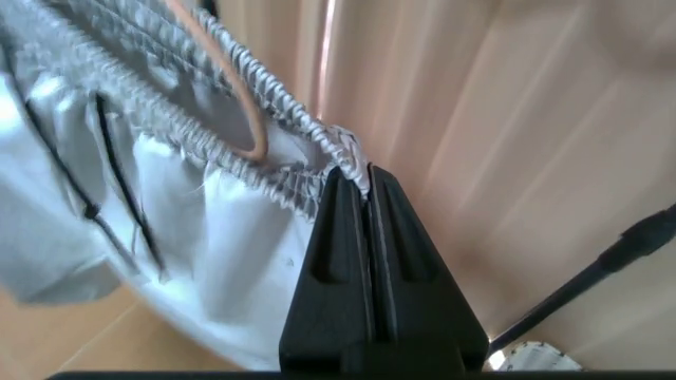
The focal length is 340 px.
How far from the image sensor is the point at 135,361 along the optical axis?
3.044 feet

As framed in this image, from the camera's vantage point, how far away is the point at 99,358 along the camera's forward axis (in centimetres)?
92.9
